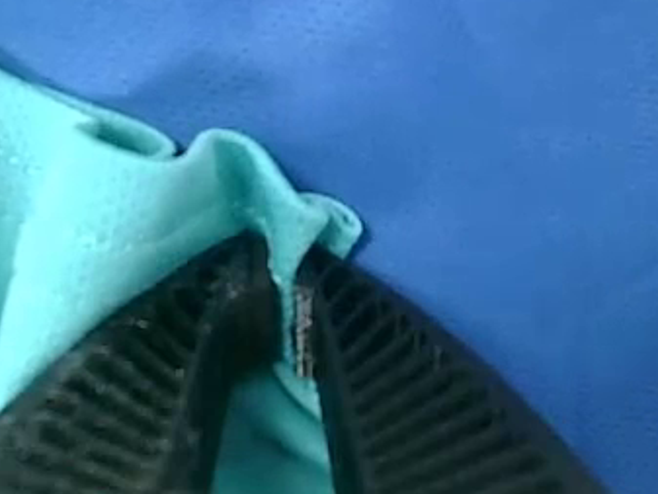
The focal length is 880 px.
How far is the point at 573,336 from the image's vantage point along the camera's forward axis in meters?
0.132

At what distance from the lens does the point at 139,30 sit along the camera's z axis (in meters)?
0.111

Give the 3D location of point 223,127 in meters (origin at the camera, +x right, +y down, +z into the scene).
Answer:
(-0.014, -0.016, 0.118)

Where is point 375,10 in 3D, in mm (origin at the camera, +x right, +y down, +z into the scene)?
(6, -30, 110)

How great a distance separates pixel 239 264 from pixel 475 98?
0.039m

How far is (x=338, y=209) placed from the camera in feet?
0.406

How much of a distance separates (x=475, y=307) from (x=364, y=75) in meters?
0.038

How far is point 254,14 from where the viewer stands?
0.362ft

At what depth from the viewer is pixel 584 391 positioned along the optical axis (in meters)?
0.136

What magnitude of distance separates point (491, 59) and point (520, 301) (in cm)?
3.6

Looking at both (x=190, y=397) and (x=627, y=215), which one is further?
(x=627, y=215)

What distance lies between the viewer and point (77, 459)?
3.54 inches

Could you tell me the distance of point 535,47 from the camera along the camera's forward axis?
11.3 cm

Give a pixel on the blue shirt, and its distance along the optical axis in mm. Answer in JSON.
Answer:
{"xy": [537, 40], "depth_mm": 112}

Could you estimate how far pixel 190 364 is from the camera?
105 mm

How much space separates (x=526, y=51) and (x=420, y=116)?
0.016 m
